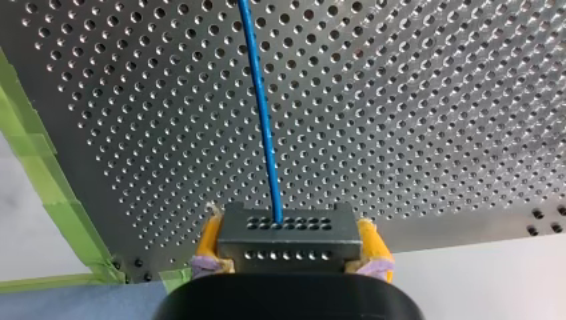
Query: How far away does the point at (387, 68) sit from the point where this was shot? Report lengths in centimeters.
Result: 37 cm
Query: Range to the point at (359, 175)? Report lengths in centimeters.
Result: 45 cm
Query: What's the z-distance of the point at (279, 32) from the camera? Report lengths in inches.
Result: 13 in
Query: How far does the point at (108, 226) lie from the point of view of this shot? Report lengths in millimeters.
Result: 479 mm
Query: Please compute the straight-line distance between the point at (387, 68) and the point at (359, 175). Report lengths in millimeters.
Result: 127 mm
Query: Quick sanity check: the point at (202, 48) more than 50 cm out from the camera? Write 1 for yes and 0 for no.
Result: 0
